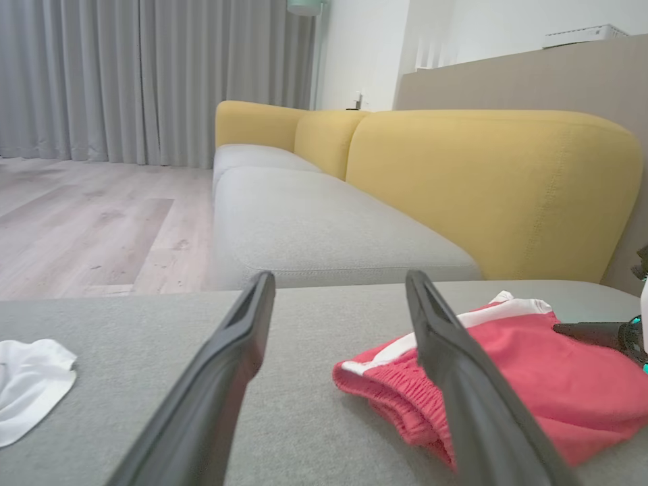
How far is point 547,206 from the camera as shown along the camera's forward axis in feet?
2.148

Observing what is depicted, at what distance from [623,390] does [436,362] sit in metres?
0.266

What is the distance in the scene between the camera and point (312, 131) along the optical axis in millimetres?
2247

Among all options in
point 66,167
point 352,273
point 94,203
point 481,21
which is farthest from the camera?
point 66,167

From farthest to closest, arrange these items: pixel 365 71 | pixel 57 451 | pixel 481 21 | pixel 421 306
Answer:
pixel 365 71 > pixel 481 21 > pixel 57 451 > pixel 421 306

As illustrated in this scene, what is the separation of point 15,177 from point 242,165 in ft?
6.391

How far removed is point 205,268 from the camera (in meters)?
1.338

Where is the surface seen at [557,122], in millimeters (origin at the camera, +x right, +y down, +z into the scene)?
(489, -253, 664)

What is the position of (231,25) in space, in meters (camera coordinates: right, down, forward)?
(-0.869, -2.058, 3.194)

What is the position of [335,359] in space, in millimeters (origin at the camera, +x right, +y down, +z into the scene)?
(10, 102, 283)

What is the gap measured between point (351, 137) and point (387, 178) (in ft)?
1.705

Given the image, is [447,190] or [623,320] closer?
[623,320]

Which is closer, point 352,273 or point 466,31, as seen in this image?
point 352,273

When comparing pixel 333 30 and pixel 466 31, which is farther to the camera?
pixel 333 30

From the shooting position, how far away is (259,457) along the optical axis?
0.639 ft

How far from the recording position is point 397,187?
46.42 inches

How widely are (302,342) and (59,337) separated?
0.213 metres

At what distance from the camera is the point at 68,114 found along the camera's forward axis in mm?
3043

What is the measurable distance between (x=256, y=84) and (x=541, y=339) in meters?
3.671

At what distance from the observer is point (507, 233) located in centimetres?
71.9

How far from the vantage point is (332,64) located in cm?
289.0

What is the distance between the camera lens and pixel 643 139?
0.718m

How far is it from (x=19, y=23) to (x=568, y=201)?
13.341 feet
